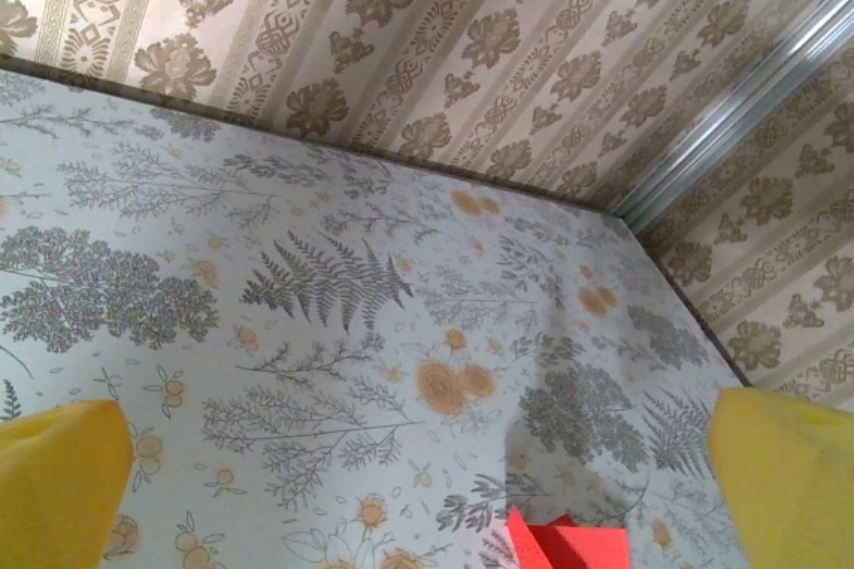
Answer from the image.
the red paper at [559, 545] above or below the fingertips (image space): below
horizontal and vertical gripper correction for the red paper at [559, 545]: right: 0.09 m; down: 0.27 m
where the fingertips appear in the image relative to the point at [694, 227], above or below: below
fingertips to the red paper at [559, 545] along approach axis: 0.16 m
